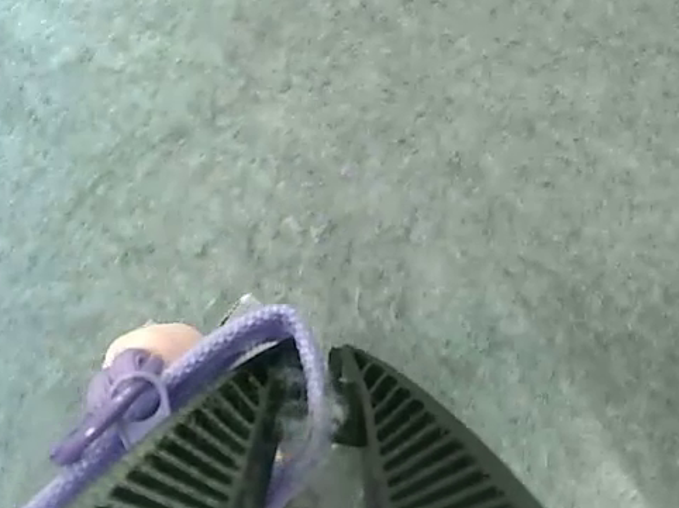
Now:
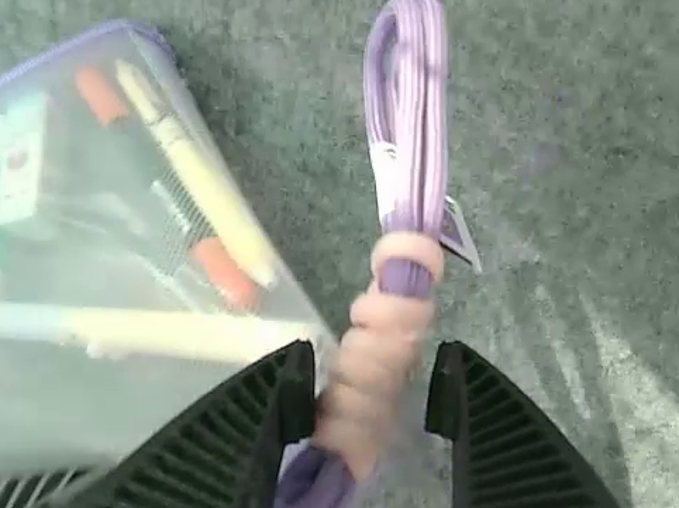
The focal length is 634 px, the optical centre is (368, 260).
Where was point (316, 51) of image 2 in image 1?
[474, 267]
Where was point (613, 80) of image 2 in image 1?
out of view
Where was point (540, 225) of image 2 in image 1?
[640, 465]
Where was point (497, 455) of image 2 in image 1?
on the gripper
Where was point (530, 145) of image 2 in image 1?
[641, 391]
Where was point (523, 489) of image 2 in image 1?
on the gripper
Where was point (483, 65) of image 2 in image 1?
[612, 313]
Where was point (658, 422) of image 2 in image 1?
out of view
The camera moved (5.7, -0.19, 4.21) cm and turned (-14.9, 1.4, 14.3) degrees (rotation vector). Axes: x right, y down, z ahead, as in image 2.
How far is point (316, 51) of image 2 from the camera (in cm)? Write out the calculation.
Same point in image 1: (474, 267)
Lens distortion: small
With the camera's turn undone = (474, 267) rotated by (14.9, -1.4, -14.3) degrees = (439, 75)
Disparity in x = 439 - 316 = 123 px
Pixels from centre = 439 - 368 = 71 px
Depth = (focal length * move right - pixels from centre * move ahead) / disparity = (634 * 5.7 - 71 * 4.21) / 123 = (3613.8 - 298.91) / 123 = 3314.89 / 123 = 27.0 cm
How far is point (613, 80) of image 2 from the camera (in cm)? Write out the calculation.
Same point in image 1: out of view, so can't triangulate
Depth by eye ~ 26.9 cm
